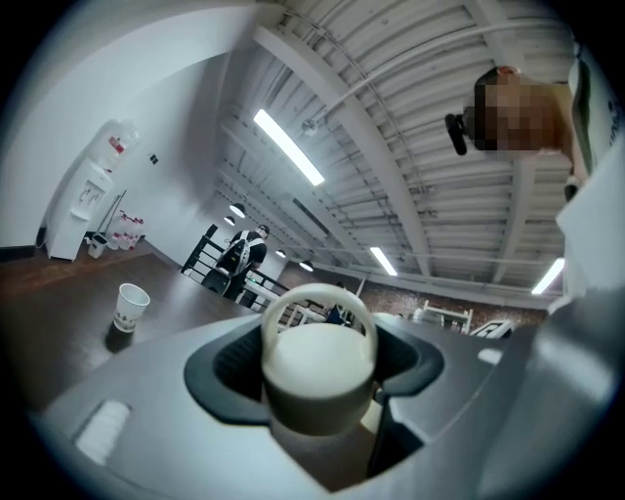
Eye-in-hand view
Is pixel column 307, row 198 out past 4ft from the camera? Return a boolean.
True
What depth does the camera see pixel column 299, row 114 at? Roughly is fine. Answer in a sentence.
Pixel column 299, row 114 sits 5ft from the camera.
In this picture, how far from the camera is pixel column 266, row 138? Roughly is fine. Answer in a sentence.
The estimated depth of pixel column 266, row 138 from the camera is 8ft.
distance pixel column 307, row 198 and pixel column 389, row 130
Roughly is fine. Answer in a sentence.
The real-world distance between pixel column 307, row 198 and pixel column 389, row 130 is approximately 7ft.
Identify the one closer to the camera: pixel column 378, row 160 or pixel column 403, row 273. Answer in a sentence.
Of pixel column 378, row 160 and pixel column 403, row 273, the lower depth value goes to pixel column 378, row 160.
Could you estimate how far pixel column 416, row 255 is from the camera? Roughly is fine. Answer in a sentence.
Seen from the camera, pixel column 416, row 255 lies at a depth of 8ft.
So how far away from us is pixel column 389, row 130 in this picture? Roughly is fine. Answer in a sentence.
Pixel column 389, row 130 sits 4ft from the camera.
